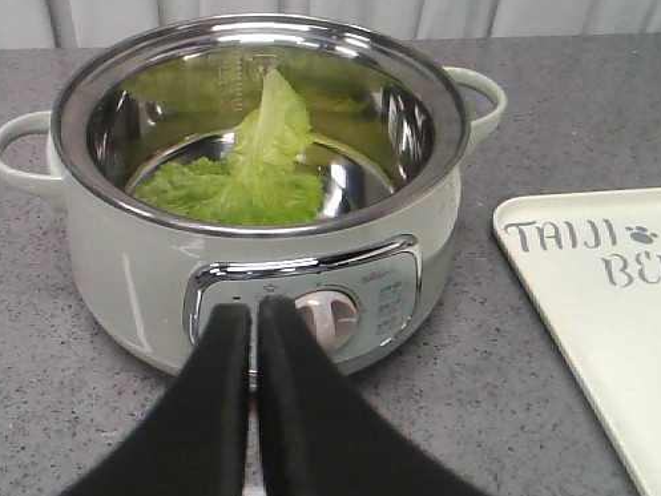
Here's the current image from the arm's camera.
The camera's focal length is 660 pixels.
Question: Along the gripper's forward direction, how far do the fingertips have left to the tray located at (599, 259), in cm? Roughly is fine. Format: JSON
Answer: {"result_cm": 30}

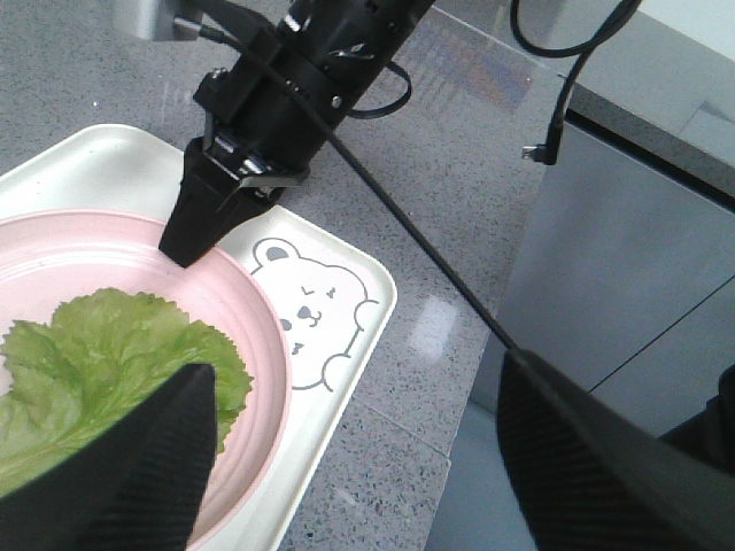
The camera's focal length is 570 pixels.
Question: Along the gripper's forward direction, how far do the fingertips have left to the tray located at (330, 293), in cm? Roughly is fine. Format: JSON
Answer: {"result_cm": 26}

